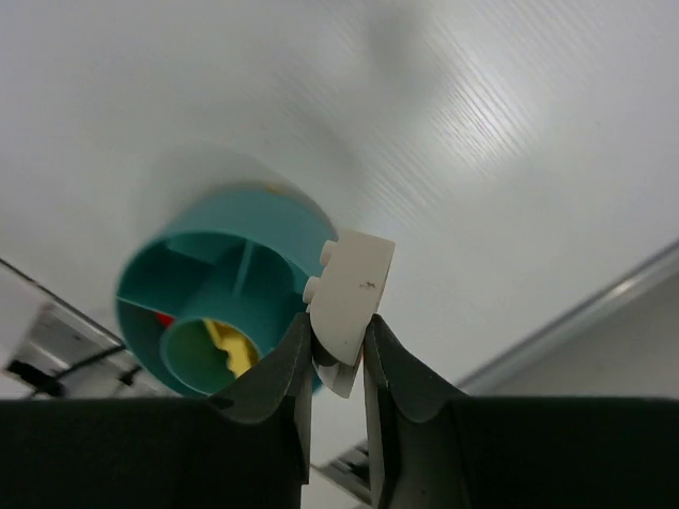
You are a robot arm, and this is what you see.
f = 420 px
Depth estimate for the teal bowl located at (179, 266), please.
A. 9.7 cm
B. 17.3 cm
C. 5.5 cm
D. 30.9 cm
D
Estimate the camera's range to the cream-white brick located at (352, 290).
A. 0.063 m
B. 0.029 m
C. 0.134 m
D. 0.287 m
C
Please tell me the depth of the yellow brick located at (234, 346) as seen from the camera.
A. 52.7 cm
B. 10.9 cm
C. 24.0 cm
C
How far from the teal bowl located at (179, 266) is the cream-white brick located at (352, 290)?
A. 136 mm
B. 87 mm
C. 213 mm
C
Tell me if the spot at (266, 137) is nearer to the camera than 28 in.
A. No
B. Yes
B
